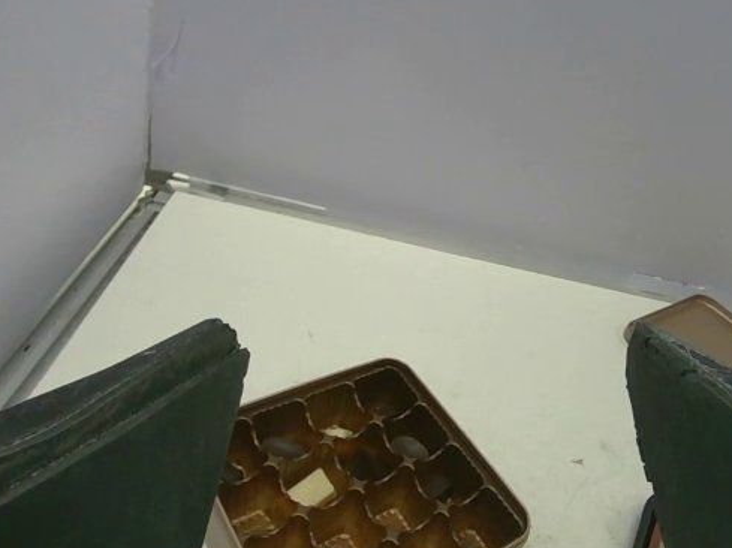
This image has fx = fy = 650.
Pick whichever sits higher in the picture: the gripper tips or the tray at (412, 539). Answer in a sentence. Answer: In the picture, the gripper tips appear higher than the tray at (412, 539).
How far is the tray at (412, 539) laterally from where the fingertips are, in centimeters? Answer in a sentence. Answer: The sideways correction needed to align the end effector with the tray at (412, 539) is 2.1 centimeters to the left.
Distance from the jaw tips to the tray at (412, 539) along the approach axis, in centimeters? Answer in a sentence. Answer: In the gripper's forward direction, the gap from the tips to the tray at (412, 539) measures 4.8 centimeters.
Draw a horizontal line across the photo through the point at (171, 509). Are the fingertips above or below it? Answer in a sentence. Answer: In the photo, the fingertips are above the point at (171, 509).
